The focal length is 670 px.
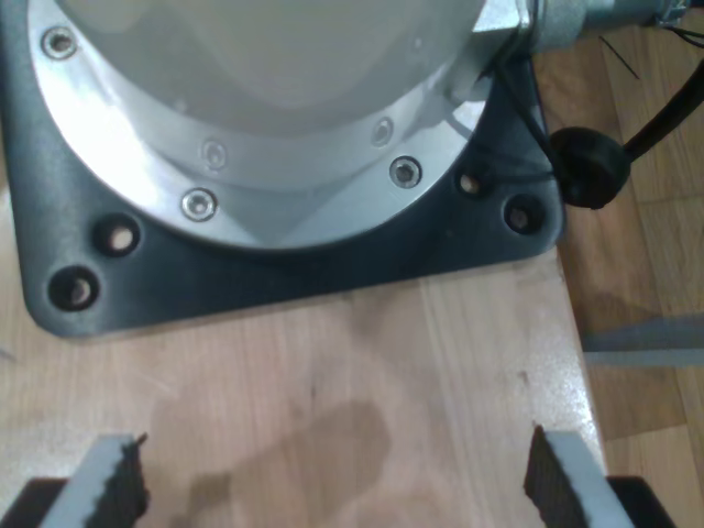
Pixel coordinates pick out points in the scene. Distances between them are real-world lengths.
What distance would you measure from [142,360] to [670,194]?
1002 mm

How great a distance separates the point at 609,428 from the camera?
37.70 inches

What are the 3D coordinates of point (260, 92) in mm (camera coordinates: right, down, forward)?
(-12, -23, 88)

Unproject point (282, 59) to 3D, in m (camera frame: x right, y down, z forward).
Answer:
(-0.008, -0.025, 0.080)

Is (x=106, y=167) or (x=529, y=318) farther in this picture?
(x=529, y=318)

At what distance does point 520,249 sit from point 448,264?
22 millimetres

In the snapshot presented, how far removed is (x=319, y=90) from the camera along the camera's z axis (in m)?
0.088

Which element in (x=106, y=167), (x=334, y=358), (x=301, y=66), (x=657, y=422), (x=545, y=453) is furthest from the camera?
(x=657, y=422)

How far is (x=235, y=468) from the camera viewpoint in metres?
0.180

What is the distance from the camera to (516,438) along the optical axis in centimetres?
19.2

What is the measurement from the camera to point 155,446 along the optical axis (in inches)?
7.01

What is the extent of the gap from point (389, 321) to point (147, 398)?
0.069 m

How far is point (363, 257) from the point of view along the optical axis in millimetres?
169

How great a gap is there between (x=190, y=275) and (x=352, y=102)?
0.091 m

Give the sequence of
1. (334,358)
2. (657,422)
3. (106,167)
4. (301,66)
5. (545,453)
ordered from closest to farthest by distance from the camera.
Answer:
(301,66)
(545,453)
(106,167)
(334,358)
(657,422)

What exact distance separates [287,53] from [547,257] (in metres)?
0.139

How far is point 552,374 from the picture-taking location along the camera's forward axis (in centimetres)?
19.5

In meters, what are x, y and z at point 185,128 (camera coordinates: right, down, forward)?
(-0.026, -0.022, 0.105)

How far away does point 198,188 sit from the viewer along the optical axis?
13.7cm

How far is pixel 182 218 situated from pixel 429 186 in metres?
0.063

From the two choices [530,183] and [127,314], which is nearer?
[127,314]

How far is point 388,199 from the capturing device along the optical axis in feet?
0.547

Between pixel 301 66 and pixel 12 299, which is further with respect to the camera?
pixel 12 299
